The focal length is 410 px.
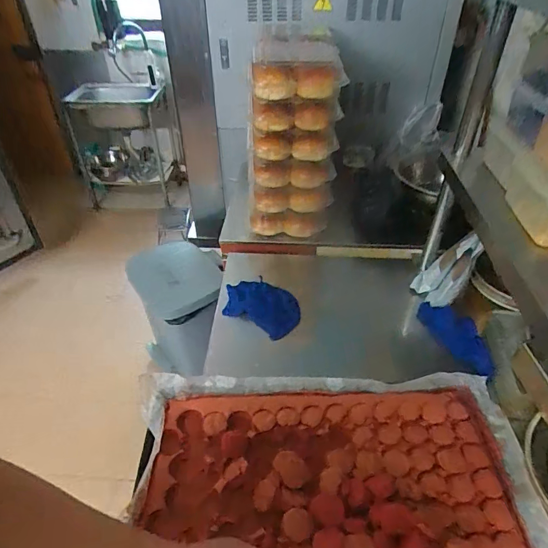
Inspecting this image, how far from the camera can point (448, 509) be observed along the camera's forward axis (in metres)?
0.620

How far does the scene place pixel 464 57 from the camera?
1307 millimetres

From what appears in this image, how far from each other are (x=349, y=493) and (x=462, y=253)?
21.17 inches

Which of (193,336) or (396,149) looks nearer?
(396,149)

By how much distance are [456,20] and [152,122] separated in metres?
1.652

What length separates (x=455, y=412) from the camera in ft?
2.406

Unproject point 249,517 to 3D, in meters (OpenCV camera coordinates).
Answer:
(-0.036, 0.362, 0.615)

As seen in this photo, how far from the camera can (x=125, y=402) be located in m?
2.122

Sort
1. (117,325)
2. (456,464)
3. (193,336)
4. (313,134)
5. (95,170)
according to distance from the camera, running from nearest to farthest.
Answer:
(456,464)
(313,134)
(193,336)
(117,325)
(95,170)

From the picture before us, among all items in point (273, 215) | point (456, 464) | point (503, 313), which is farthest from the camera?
point (273, 215)

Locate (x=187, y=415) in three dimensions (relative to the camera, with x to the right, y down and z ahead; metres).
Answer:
(-0.154, 0.251, 0.733)

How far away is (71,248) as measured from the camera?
209.4 centimetres

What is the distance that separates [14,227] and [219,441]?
1.789 metres

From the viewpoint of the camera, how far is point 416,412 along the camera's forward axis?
2.409ft

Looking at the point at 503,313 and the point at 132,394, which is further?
the point at 132,394

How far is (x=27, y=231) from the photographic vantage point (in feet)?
6.599

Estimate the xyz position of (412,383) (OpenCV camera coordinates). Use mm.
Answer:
(257, 203, 767)

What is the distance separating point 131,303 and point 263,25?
1393 mm

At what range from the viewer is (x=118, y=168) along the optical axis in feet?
8.092

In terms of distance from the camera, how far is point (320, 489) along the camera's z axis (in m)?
0.626

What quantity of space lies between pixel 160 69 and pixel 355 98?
57.70 inches

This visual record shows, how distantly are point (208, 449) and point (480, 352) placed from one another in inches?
22.65
